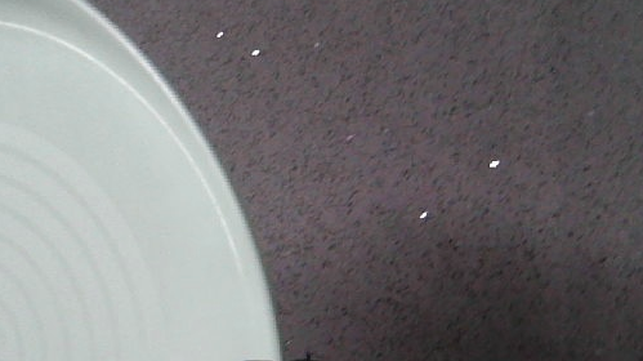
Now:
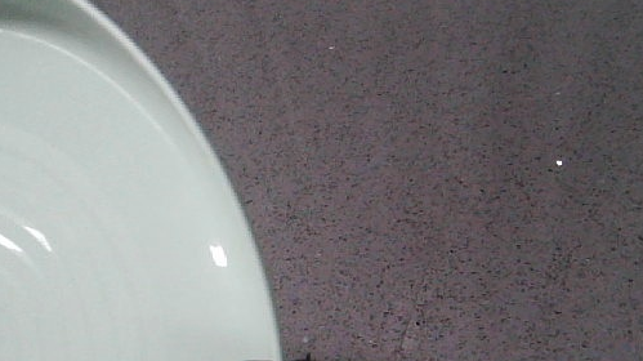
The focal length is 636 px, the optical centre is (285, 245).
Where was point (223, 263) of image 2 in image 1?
moved
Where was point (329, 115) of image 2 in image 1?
[305, 147]
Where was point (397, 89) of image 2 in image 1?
[388, 107]
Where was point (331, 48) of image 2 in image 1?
[316, 45]
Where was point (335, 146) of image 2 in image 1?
[309, 193]
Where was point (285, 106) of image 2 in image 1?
[258, 133]
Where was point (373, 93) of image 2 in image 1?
[358, 114]
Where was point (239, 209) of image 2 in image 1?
moved
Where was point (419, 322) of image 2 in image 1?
out of view
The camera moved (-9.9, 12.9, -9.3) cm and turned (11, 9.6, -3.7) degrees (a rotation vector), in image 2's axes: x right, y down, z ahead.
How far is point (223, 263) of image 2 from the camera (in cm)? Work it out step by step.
Match in image 1: it moved, so can't triangulate
Estimated depth ≈ 15.3 cm
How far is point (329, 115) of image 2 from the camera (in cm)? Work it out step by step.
Match in image 1: (305, 147)
Lens distortion: small
With the camera's turn undone = (305, 147) rotated by (-11, -9.6, 3.7) degrees = (200, 268)
Disparity in y = 268 − 115 = 153 px
Pixels from centre = 268 − 245 = 23 px
Depth = (focal length × move down − pixels from centre × move ahead) / disparity = (636 × 12.9 − 23 × (-9.3)) / 153 = (8204.4 − (-213.9)) / 153 = 8418.3 / 153 = 55.0 cm
